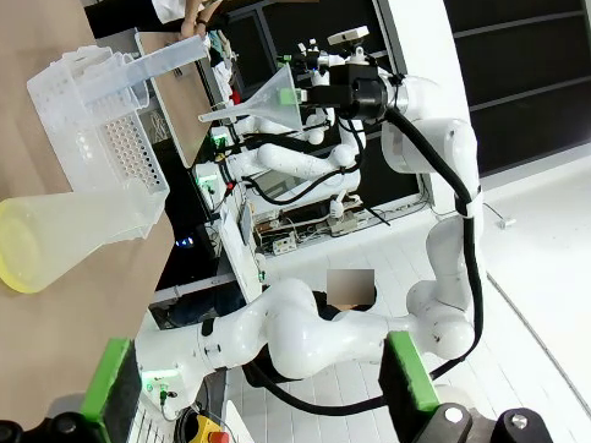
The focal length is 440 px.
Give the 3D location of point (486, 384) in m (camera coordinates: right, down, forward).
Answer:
(1.307, 1.093, 2.673)

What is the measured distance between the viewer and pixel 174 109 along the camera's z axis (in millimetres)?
1847

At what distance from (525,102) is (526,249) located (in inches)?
70.94

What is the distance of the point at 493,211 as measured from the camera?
13.879 feet

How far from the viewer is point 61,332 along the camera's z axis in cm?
45.2

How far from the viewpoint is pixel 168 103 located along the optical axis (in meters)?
1.768

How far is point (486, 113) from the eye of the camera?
443.5cm

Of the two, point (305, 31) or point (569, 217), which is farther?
point (305, 31)

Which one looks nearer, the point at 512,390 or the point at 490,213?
the point at 512,390

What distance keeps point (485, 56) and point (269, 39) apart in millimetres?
2299

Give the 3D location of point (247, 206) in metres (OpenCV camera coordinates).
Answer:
(-0.295, -0.095, 2.737)

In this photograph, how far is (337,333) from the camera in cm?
83.2

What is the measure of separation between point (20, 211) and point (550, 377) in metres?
3.068

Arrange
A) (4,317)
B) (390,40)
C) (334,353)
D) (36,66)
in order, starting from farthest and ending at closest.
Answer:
(390,40) > (334,353) > (36,66) > (4,317)

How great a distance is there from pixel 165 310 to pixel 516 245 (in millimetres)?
3084

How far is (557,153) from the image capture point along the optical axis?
457.3 centimetres

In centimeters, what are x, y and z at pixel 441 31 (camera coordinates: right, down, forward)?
(150.5, -191.6, 405.8)

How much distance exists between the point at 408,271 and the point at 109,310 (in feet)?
12.885

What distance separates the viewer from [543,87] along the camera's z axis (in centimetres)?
430.9

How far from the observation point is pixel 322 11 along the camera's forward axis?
4.317 meters

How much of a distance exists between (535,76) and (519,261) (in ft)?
7.183

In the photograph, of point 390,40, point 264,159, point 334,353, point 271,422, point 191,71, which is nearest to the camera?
point 334,353

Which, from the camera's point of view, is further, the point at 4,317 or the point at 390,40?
the point at 390,40
